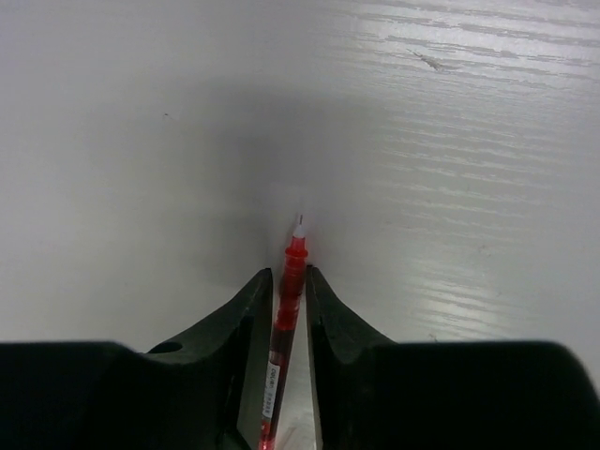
The spot at pixel [7, 126] and the spot at pixel [547, 412]: which one is nearer to the camera? Answer: the spot at pixel [547, 412]
The spot at pixel [577, 151] and the spot at pixel [142, 310]: which one is nearer to the camera? Answer: the spot at pixel [577, 151]
The spot at pixel [143, 63] and the spot at pixel [69, 256]: which one is nearer to the camera? Answer: the spot at pixel [143, 63]
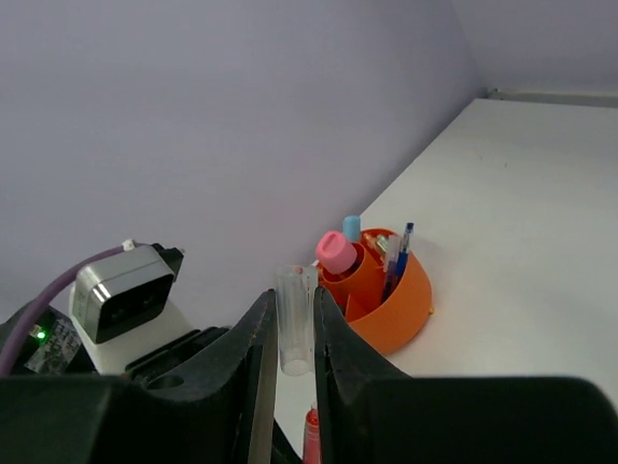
The spot at pixel [461, 364] and the spot at pixel [359, 166]: which one is nearer to the camera? Answer: the spot at pixel [461, 364]
The spot at pixel [611, 155] and the spot at pixel [348, 206]: which one is nearer to the camera? Answer: the spot at pixel [611, 155]
The spot at pixel [313, 252] and the spot at pixel [254, 53]: which one is nearer to the camera? Answer: the spot at pixel [254, 53]
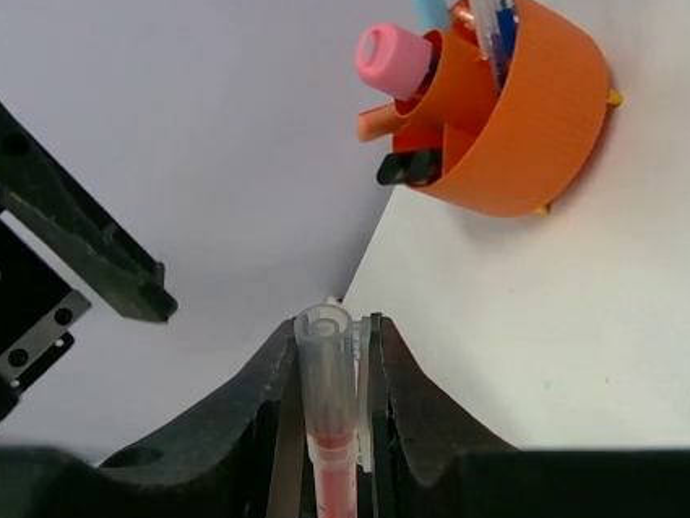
The spot at pixel [4, 194] and the spot at pixel [609, 26]: which one is nearer to the camera? Answer: the spot at pixel [4, 194]
The spot at pixel [664, 21] and the spot at pixel [25, 179]: which one is nearer to the camera? Answer: the spot at pixel [25, 179]
The spot at pixel [284, 106] and the spot at pixel [520, 265]: which one is nearer to the camera? Answer: the spot at pixel [520, 265]
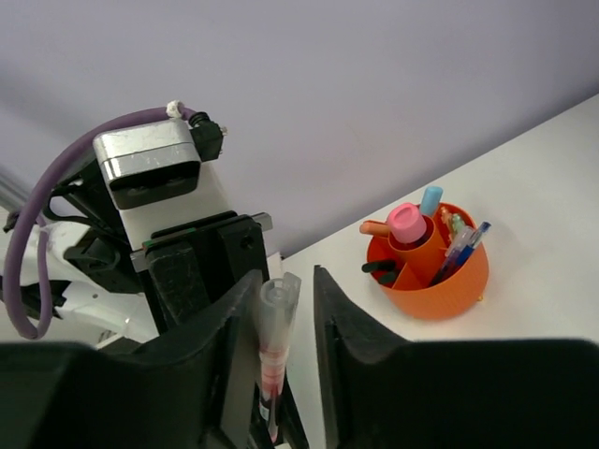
The spot at pixel [190, 80] and the spot at pixel [185, 246]: which one is nearer to the camera? Answer: the spot at pixel [185, 246]
The spot at pixel [166, 292] and the spot at pixel [67, 287]: which one is nearer to the camera? Answer: the spot at pixel [166, 292]
The spot at pixel [175, 318] and the spot at pixel [384, 38]: which one is nearer to the camera? Answer: the spot at pixel [175, 318]
